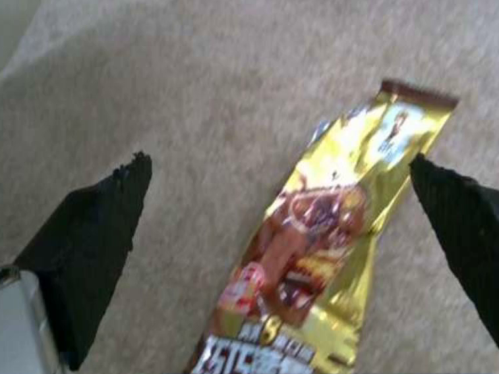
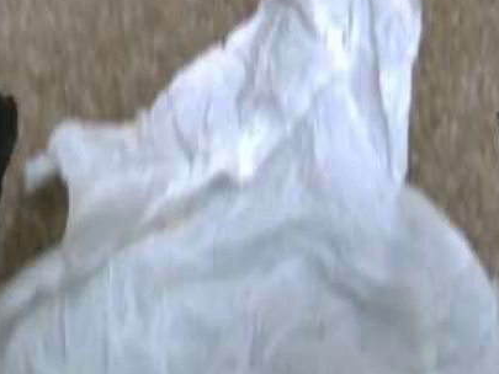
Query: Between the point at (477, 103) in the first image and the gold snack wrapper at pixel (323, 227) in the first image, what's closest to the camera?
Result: the gold snack wrapper at pixel (323, 227) in the first image
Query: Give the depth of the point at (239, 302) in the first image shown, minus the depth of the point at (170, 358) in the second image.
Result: 1.5 in
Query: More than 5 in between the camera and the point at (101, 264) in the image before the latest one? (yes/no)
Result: no
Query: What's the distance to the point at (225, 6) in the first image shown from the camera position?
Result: 13.0 in
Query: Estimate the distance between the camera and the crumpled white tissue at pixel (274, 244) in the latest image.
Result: 5.0 in
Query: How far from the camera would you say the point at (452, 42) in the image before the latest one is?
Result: 11.7 in
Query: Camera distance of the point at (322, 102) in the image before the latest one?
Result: 10.2 in
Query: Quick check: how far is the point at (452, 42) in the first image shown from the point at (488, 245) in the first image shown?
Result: 10.7 in
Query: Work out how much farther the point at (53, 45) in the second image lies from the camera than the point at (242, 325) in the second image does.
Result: 1.2 in
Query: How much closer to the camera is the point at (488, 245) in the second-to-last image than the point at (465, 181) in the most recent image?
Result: 2.7 in
